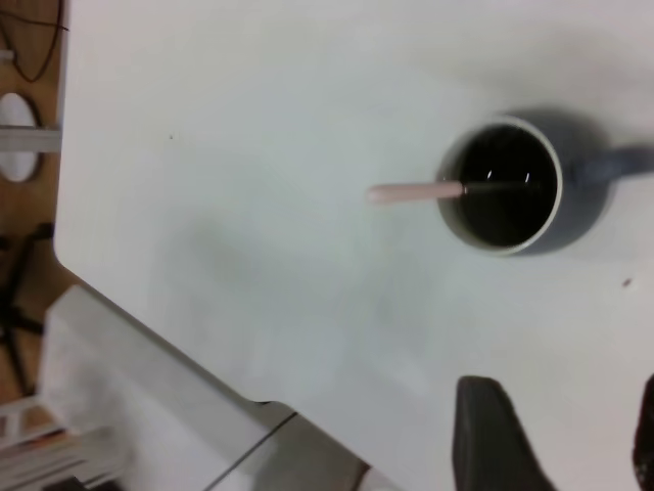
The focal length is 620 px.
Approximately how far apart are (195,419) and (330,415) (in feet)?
1.98

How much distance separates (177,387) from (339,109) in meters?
0.81

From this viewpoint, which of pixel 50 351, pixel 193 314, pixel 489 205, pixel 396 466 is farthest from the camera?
pixel 50 351

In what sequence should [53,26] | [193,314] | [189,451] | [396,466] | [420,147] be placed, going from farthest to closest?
[53,26]
[189,451]
[193,314]
[396,466]
[420,147]

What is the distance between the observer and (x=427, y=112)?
1.582ft

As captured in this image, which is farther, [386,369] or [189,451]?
[189,451]

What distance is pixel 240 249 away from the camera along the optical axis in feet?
2.08

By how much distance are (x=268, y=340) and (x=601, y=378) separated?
31.4 centimetres

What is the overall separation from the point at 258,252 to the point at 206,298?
9.7cm

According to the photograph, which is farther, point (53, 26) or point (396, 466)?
point (53, 26)

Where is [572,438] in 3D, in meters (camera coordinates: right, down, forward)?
(0.180, 0.135, 0.451)

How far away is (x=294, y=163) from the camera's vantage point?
1.876ft

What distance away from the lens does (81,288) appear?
1.40 metres

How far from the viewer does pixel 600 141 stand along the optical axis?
0.41 meters

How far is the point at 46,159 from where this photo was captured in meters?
2.27

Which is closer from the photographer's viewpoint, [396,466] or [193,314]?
[396,466]

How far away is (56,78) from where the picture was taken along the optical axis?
2.16 meters

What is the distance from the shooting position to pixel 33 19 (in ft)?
7.23

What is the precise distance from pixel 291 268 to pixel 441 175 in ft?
0.74

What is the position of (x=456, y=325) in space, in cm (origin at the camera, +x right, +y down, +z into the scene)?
(10.7, 5.9, 49.4)

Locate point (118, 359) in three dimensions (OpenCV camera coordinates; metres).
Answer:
(-0.404, 0.215, 1.241)

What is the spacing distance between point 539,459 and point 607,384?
0.08 meters

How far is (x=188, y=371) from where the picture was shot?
4.029ft
